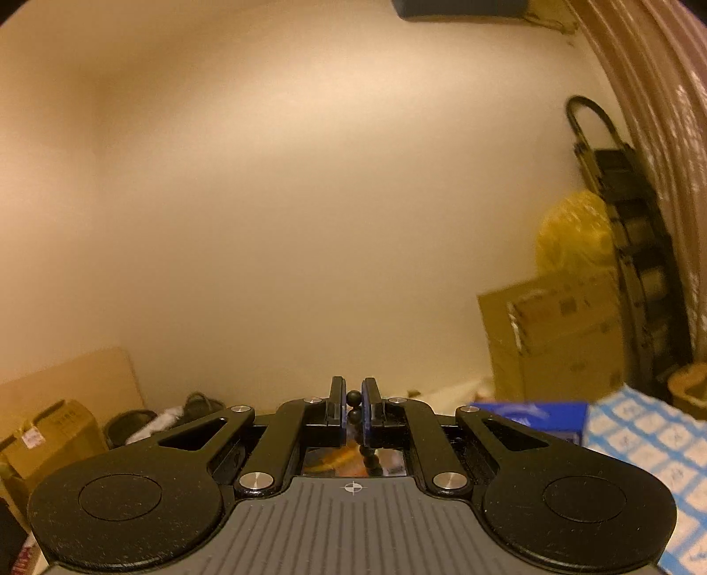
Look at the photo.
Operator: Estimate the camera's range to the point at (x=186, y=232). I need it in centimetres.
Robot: 135.6 centimetres.
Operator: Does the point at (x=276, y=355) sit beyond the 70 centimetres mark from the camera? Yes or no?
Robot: Yes.
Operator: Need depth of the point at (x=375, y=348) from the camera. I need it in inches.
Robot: 53.4 inches.
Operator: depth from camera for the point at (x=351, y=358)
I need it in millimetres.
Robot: 1362 millimetres.
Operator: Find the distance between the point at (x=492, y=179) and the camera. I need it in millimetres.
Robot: 1284 millimetres.
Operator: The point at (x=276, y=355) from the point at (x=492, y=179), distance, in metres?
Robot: 1.217 metres.
